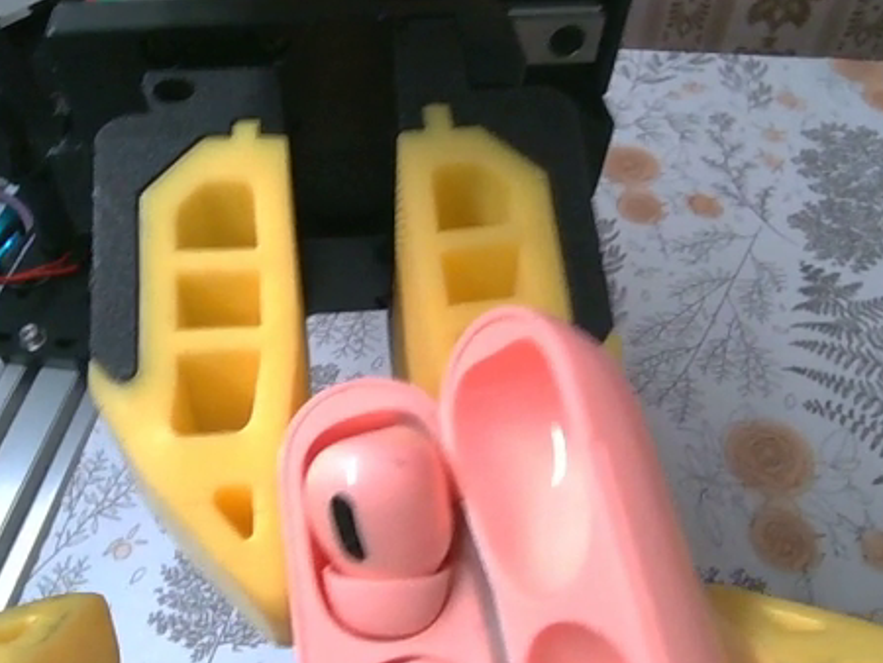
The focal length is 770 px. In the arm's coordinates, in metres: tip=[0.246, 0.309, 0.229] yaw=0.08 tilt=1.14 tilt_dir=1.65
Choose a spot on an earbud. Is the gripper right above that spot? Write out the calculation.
Earbud: pixel (375, 487)
Spot straight below the gripper: (394, 626)
Offset right in the image: about -0.002 m
Offset up in the image: about 0.003 m
Image right, in the arm's axes = (cos(yaw), sin(yaw)) = (cos(0.08), sin(0.08)) = (0.997, 0.080)
Image up, in the arm's axes = (-sin(yaw), cos(yaw)) = (-0.080, 0.997)
Move = offset right * image right + offset up * image up = -0.002 * (0.997, 0.080) + 0.003 * (-0.080, 0.997) = (-0.002, 0.003) m
Goal = tip + move = (0.246, 0.309) + (-0.002, 0.003) = (0.244, 0.312) m
Distance to move = sqrt((-0.002)^2 + 0.003^2) = 0.004 m
Lined up (within 0.02 m)? 0.004 < 0.02, so yes
